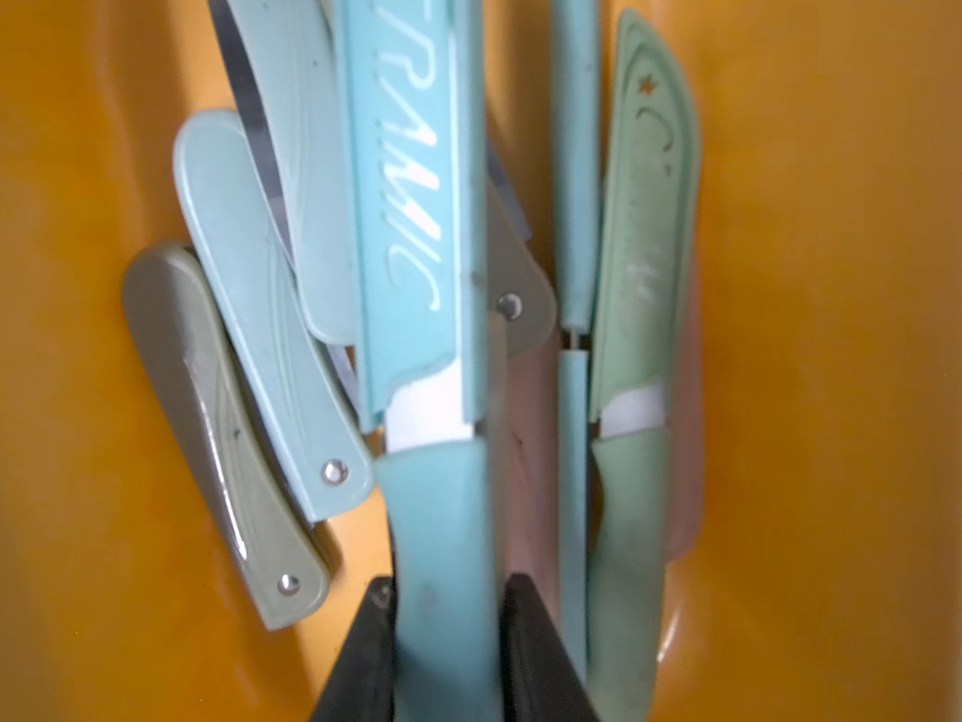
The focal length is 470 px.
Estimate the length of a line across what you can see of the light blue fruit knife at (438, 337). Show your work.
Physical size ≈ 2.0 cm
Edges: (358, 342), (488, 335)
Size in pixels = √((488 − 358)² + (342 − 335)²) = 130 px
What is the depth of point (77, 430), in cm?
9.9
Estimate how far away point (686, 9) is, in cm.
11.0
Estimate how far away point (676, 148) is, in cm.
10.2
